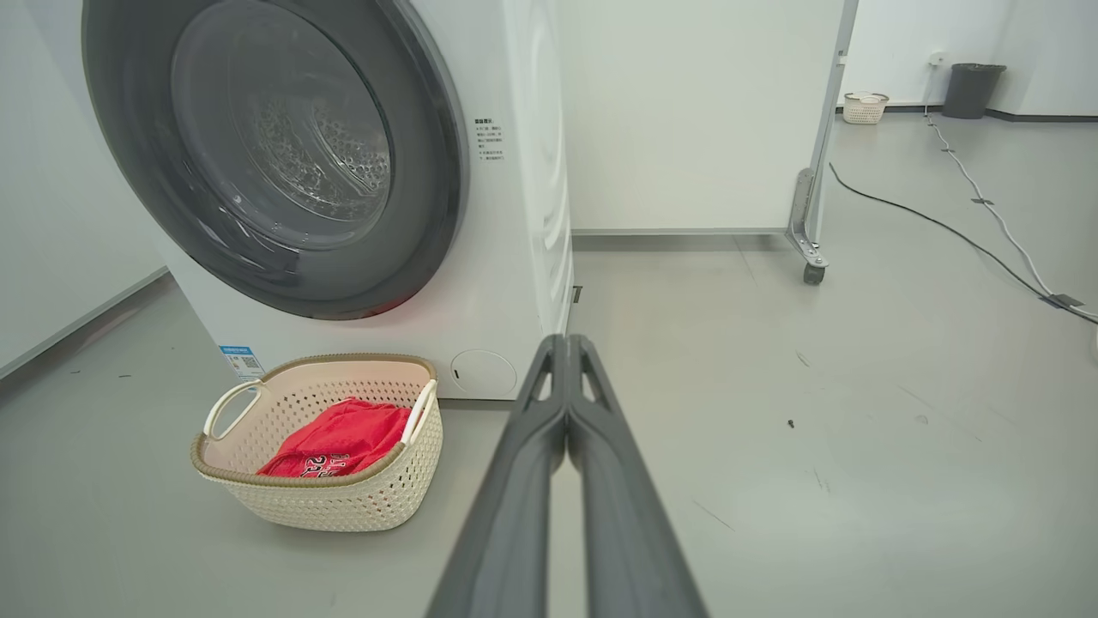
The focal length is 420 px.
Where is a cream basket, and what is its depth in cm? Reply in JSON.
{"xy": [343, 507], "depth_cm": 50.3}
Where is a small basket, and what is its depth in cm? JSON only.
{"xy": [864, 107], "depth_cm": 216.3}
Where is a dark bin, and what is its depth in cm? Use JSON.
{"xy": [973, 91], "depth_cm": 211.4}
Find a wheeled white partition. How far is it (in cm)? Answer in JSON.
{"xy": [805, 172], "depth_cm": 96.6}
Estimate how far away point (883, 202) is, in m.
1.277
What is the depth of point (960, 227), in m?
1.090
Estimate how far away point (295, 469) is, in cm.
53.7
